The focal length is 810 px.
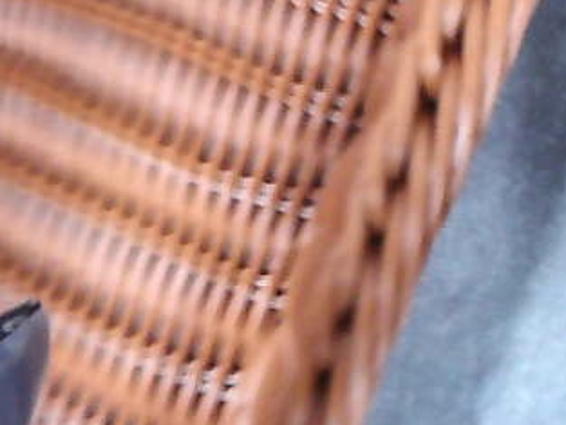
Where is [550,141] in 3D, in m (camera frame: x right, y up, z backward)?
(0.056, 0.015, -0.167)

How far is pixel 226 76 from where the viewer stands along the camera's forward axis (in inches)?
7.48

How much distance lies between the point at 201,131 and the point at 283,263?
37 millimetres

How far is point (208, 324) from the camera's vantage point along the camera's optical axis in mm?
195

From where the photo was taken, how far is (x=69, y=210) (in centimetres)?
20.6

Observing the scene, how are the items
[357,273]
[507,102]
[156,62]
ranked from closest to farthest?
[357,273] < [507,102] < [156,62]

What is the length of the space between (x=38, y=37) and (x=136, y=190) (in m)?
0.048

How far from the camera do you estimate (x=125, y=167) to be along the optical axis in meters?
0.200

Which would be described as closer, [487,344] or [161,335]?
[487,344]

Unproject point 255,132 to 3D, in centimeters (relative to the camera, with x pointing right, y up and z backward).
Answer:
(-0.6, 1.8, -18.8)

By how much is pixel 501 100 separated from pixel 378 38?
3.0 centimetres

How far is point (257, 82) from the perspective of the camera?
7.37 inches

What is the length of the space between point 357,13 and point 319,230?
73 millimetres

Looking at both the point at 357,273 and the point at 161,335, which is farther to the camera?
the point at 161,335

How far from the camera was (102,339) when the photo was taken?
20.3 cm

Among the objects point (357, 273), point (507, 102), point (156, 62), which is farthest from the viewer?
point (156, 62)

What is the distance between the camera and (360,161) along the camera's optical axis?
118 millimetres

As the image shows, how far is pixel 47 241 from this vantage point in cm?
20.8

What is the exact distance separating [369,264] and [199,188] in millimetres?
84

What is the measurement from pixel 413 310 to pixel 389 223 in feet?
0.224

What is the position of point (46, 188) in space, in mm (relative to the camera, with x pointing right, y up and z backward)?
(-59, 6, -209)

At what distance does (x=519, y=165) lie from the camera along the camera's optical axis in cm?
17.0

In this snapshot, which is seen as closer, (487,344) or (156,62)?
(487,344)
